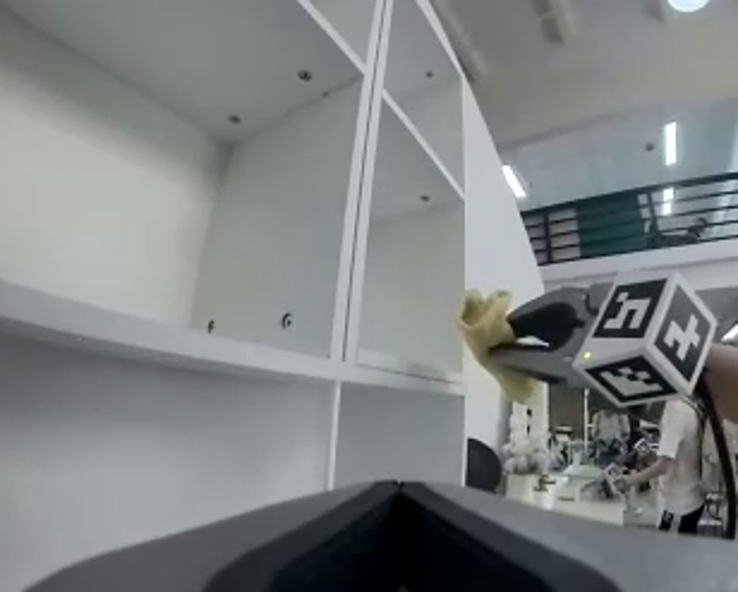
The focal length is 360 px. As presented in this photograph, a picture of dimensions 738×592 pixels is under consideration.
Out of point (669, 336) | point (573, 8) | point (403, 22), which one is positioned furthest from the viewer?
point (573, 8)

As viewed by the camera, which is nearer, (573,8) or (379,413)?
(379,413)

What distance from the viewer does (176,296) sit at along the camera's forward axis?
16.18 inches

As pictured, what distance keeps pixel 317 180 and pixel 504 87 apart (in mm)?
4792

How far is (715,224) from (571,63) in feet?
8.233

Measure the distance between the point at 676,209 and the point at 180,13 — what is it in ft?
15.907

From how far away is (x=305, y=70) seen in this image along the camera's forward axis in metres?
0.352

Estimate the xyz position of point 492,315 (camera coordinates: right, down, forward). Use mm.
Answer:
(121, 19, 341)

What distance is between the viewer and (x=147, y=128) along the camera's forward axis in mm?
384

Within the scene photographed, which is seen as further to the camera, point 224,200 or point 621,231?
point 621,231

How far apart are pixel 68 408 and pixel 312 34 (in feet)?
1.486

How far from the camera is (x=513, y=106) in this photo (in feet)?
13.233

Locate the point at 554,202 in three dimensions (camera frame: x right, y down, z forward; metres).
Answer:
(2.510, -1.287, 4.477)

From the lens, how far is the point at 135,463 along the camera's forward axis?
36.3cm

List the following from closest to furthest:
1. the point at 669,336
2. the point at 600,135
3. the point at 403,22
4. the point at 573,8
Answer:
the point at 669,336, the point at 403,22, the point at 573,8, the point at 600,135

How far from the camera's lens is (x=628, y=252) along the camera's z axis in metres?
3.419

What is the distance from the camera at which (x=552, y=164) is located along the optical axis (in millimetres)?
4341

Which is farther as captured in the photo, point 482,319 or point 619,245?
point 619,245

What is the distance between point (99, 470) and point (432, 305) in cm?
49.5

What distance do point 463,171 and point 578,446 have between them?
4.664 meters

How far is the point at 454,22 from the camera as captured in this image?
3.532 metres

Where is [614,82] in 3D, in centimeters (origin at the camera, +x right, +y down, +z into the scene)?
(290.2, -259.0, 343.2)

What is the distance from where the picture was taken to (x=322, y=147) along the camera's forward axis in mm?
358
